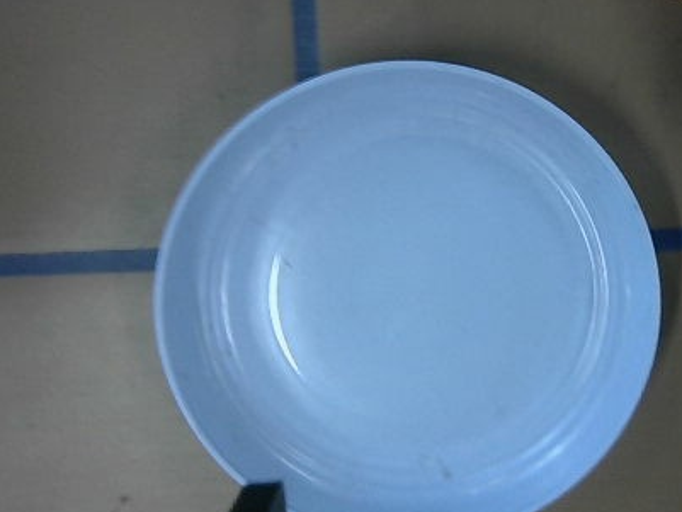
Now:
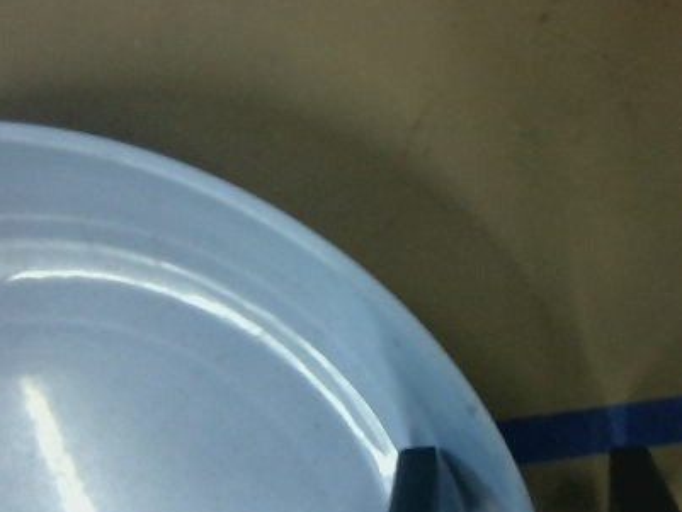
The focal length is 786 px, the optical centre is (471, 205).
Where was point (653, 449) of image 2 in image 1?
out of view
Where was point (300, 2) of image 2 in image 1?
[567, 22]
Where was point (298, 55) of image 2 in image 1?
[562, 46]
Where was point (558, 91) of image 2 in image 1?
[680, 75]
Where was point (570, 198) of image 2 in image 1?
[679, 126]
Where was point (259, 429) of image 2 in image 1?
[523, 219]
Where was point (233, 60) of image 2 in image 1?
[532, 46]
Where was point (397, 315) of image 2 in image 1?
[603, 167]
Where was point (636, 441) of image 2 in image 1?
out of view
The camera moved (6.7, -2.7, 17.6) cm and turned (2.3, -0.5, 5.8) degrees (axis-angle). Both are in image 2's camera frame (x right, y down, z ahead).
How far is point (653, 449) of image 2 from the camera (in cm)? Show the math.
Same point in image 1: out of view, so can't triangulate
Estimated depth ≈ 16.0 cm
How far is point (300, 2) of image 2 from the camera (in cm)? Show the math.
Same point in image 1: (567, 22)
Lens distortion: small
With the camera's turn undone = (567, 22) rotated by (-2.3, 0.5, -5.8) degrees = (556, 46)
Shift in x = 556 - 300 = 256 px
Pixels from centre = 556 - 471 = 85 px
Depth = (focal length * move right - pixels from centre * move ahead) / shift = (786 * 6.7 - 85 * 17.6) / 256 = (5266.2 - 1496) / 256 = 3770.2 / 256 = 14.7 cm
